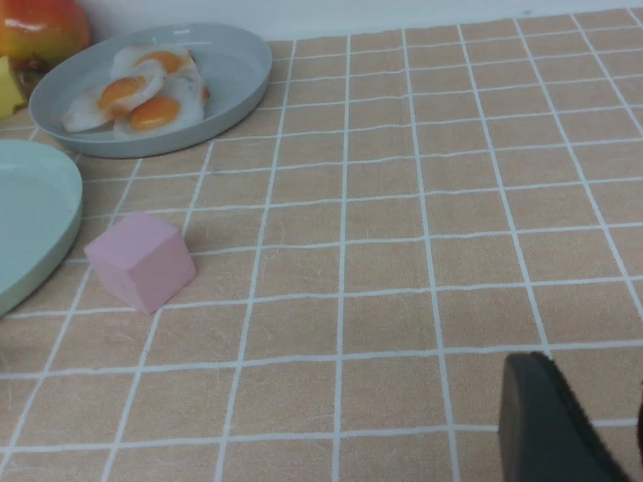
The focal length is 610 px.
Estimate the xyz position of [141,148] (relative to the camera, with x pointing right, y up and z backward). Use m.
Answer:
(-0.123, 0.063, -0.427)

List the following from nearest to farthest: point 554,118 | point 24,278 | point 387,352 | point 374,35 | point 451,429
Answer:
point 451,429, point 387,352, point 24,278, point 554,118, point 374,35

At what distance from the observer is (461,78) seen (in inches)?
18.43

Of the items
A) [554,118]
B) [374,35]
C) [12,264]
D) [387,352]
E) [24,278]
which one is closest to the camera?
[387,352]

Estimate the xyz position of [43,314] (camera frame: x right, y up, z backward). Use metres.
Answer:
(-0.149, -0.040, -0.335)

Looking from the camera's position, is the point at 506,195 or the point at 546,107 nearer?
the point at 506,195

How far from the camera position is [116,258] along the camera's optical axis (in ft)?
0.998

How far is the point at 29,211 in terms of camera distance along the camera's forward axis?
1.310 feet

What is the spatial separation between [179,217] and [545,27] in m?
0.347

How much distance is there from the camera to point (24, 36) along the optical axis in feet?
1.641

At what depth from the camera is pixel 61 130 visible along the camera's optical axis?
0.464 meters

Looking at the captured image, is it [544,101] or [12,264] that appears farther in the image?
[544,101]

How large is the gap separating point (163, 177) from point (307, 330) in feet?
0.590

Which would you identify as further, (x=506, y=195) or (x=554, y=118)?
(x=554, y=118)

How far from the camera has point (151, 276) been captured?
0.312m

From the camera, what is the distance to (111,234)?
0.319 m

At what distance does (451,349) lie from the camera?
27.8 cm

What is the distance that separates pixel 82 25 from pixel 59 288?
280 millimetres

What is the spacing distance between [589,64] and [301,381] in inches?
13.39

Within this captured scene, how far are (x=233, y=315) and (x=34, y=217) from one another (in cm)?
16.6

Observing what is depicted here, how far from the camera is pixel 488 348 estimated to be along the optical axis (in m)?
0.275

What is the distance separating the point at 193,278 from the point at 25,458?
117 mm

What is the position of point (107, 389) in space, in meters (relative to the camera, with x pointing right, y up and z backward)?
(-0.100, -0.070, -0.290)
